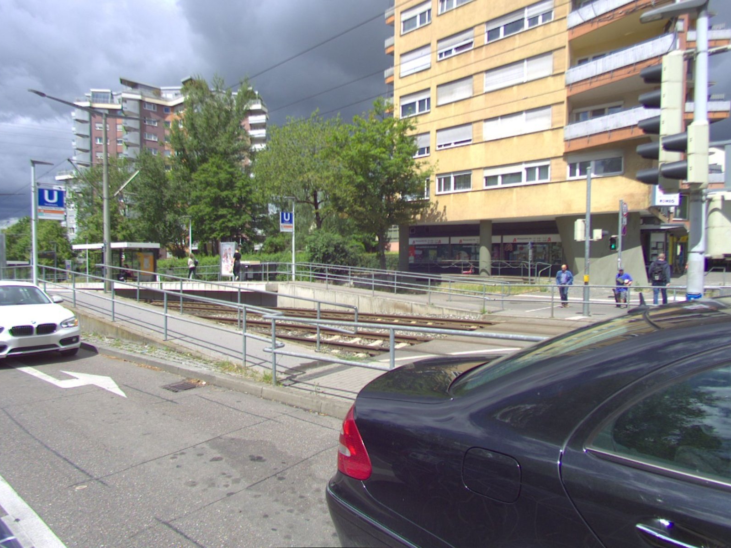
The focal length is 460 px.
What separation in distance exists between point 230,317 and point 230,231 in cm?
4376

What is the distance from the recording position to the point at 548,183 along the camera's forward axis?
25222 millimetres

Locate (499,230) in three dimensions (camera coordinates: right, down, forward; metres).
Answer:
(8.86, -2.82, 31.22)

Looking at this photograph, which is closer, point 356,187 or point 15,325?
point 15,325

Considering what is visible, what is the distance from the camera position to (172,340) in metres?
8.25

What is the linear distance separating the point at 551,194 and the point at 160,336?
2223 centimetres

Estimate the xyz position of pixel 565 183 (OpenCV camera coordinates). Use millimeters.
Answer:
(10372, -4575, 24645)

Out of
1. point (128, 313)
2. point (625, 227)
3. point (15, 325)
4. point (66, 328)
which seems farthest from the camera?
point (625, 227)

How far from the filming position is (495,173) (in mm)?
27186

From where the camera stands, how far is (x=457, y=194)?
1133 inches

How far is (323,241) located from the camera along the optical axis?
3322 cm

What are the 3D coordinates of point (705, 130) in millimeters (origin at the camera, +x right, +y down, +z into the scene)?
(3153, -1300, 4506)

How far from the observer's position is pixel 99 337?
377 inches

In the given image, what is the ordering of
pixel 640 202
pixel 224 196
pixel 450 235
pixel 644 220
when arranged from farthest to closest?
pixel 224 196, pixel 450 235, pixel 644 220, pixel 640 202

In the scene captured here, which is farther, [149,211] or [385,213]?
[149,211]

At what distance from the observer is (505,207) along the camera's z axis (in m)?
26.8

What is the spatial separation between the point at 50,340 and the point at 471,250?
92.9ft

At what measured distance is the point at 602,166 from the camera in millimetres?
29030

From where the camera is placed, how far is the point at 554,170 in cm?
2506

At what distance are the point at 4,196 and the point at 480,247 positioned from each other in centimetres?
4513

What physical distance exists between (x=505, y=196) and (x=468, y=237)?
5810mm

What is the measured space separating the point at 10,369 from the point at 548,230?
2827 centimetres

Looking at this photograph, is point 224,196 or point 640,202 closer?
point 640,202
